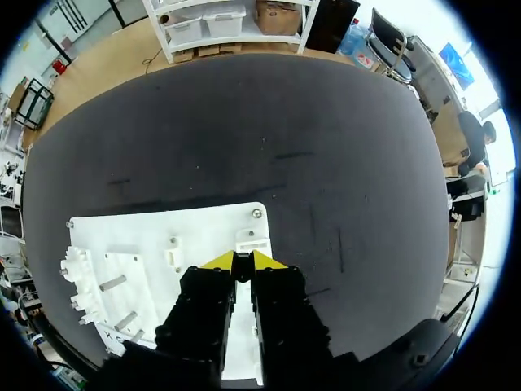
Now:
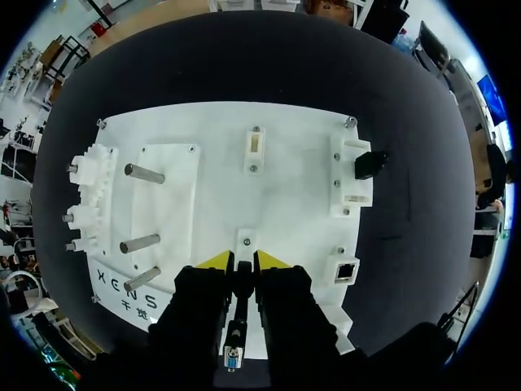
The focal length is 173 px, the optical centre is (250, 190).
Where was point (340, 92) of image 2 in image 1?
[251, 168]
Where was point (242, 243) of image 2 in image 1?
hidden
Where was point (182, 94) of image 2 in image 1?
[118, 201]
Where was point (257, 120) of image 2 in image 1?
[174, 228]
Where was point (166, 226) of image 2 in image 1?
[137, 307]
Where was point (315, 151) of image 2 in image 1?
[224, 249]
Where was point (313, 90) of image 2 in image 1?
[221, 176]
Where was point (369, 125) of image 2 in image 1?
[286, 196]
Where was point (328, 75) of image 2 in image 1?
[238, 149]
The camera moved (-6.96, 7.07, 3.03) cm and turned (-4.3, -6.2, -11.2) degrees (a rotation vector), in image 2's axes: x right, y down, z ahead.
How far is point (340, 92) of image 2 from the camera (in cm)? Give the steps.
Match in image 1: (251, 168)
Lens distortion: too large to triangulate
Depth by eye ≈ 14.3 cm
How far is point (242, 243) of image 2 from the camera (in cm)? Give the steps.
Match in image 1: hidden, so can't triangulate
Depth by eye ≈ 12.5 cm
